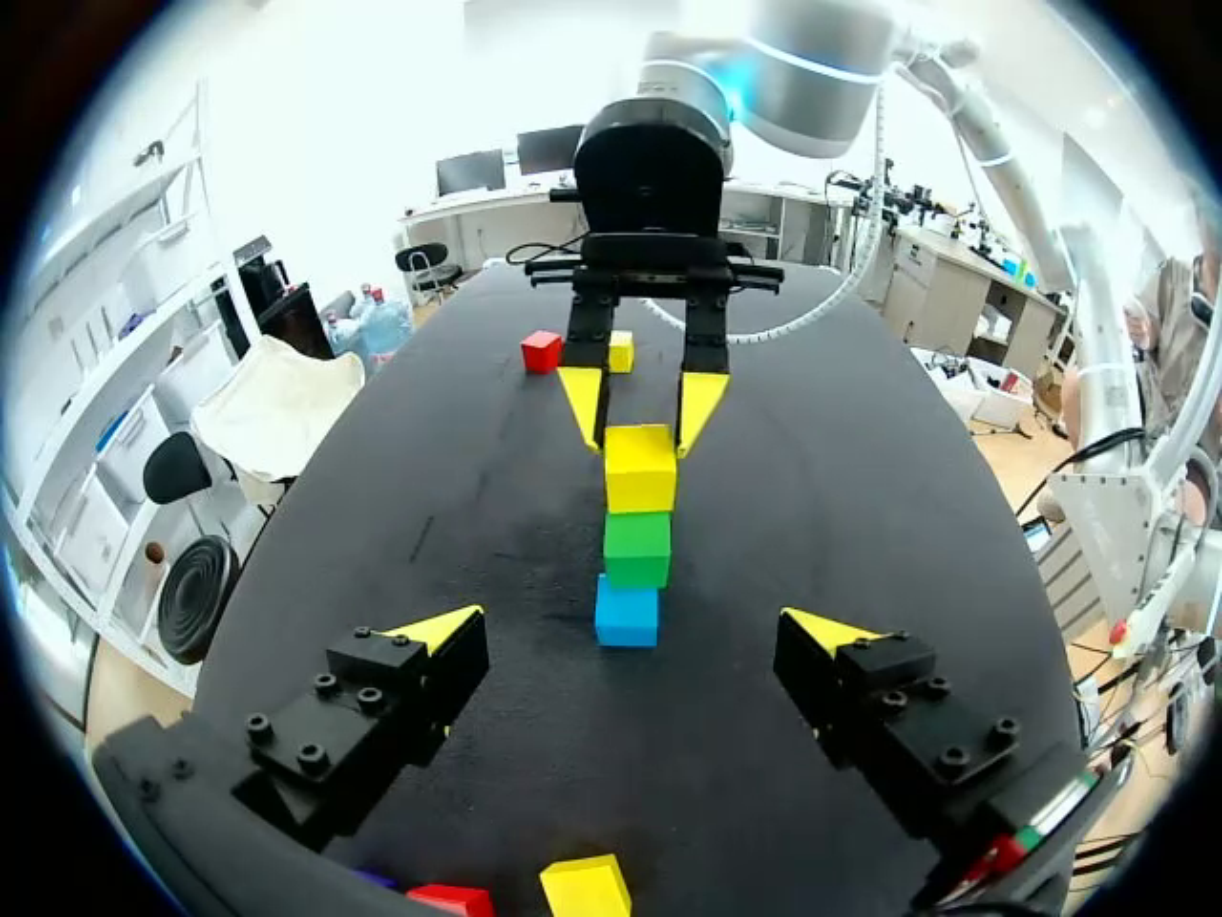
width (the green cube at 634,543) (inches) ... 1.2
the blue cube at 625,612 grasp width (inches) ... 1.2
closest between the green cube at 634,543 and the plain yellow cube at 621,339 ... green cube
